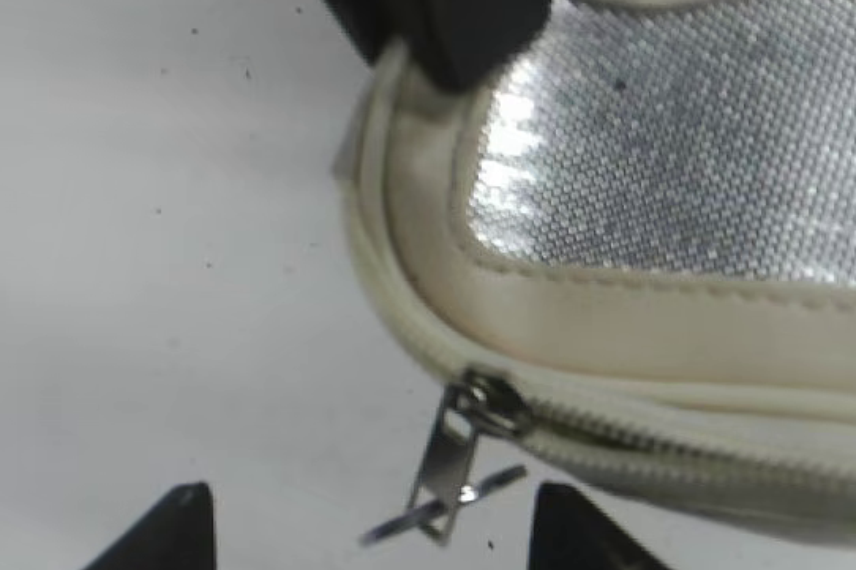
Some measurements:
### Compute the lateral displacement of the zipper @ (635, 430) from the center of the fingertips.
Close to 3cm right.

